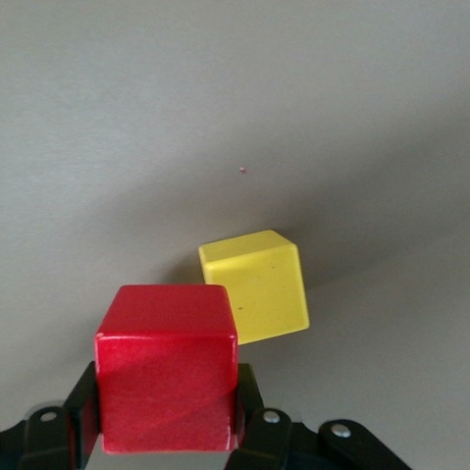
Query: Horizontal direction for moving the yellow cube seen at (x=255, y=287) to the red block seen at (x=163, y=366)? (left/right)
A) left
B) right
Result: A)
Query: The gripper's maximum opening is 30 mm. Is the red block seen at (x=163, y=366) narrow enough to go between the fingers?
A) Yes
B) No
Result: B)
Query: Camera-relative depth: does the red block seen at (x=163, y=366) move closer or farther to get to the yellow cube seen at (x=255, y=287)?
A) closer
B) farther
Result: B)
Query: To put the yellow cube seen at (x=255, y=287) at the red block seen at (x=163, y=366), which way in the frame must it move? Select up or down.
A) up
B) down
Result: B)
